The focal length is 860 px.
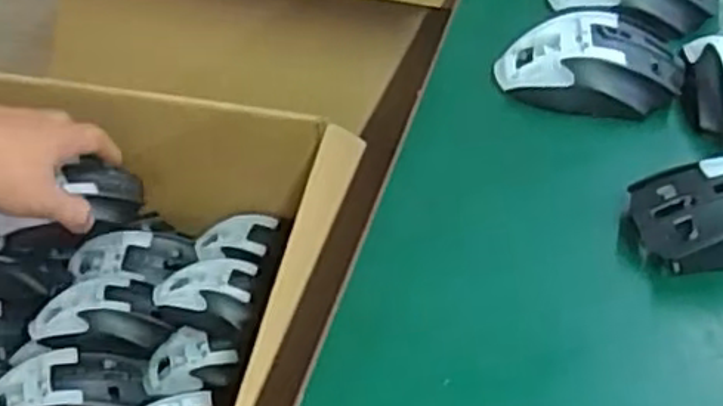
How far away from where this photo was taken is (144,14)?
91.4 centimetres

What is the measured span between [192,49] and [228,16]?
0.197 ft

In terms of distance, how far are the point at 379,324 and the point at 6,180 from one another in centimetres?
30.9

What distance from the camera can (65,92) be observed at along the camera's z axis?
2.477ft

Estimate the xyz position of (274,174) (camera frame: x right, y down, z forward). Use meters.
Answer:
(-0.077, -0.024, 0.773)

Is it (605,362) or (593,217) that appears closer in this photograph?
(605,362)

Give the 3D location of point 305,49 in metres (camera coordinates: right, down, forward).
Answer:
(-0.057, -0.156, 0.896)

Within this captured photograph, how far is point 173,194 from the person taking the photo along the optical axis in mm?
800

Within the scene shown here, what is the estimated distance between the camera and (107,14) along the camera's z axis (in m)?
0.922

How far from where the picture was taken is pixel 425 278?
446mm

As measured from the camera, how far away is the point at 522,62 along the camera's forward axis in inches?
21.71

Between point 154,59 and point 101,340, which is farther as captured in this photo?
point 154,59

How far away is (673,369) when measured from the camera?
1.313 feet

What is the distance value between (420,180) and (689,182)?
0.494ft

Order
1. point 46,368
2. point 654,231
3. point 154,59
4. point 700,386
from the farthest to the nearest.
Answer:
1. point 154,59
2. point 46,368
3. point 654,231
4. point 700,386

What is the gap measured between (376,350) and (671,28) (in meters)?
0.333

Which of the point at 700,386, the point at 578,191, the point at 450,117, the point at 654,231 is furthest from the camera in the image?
the point at 450,117

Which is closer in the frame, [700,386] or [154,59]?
[700,386]

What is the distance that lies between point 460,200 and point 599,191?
79 millimetres

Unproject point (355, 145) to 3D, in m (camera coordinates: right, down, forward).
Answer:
(-0.004, -0.048, 0.722)

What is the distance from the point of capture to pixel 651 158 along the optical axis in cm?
50.3

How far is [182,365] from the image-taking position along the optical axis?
27.67 inches

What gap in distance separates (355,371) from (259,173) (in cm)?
39.4
